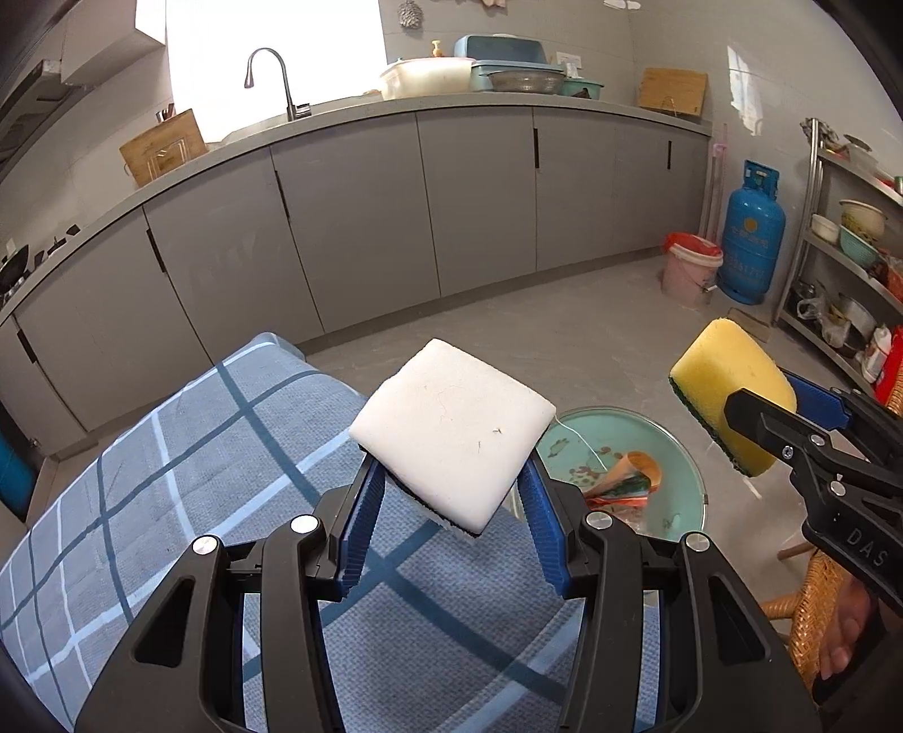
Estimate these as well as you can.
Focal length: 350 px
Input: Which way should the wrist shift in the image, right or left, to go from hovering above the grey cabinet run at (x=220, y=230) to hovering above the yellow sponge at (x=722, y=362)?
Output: right
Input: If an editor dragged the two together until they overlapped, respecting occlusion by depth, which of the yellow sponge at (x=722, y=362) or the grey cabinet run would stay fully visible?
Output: the yellow sponge
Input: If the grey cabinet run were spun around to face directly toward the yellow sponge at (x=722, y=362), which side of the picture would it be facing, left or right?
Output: right
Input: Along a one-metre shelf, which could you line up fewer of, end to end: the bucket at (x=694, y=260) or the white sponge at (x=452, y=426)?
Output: the bucket
